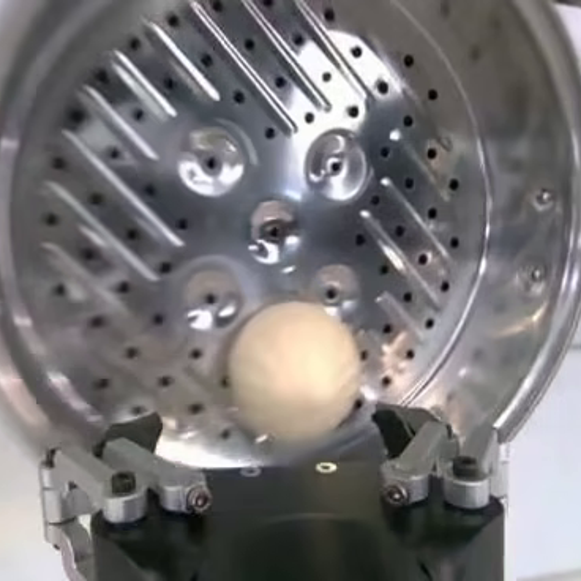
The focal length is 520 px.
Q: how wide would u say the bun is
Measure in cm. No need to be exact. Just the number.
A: 7
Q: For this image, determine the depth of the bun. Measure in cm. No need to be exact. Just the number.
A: 27
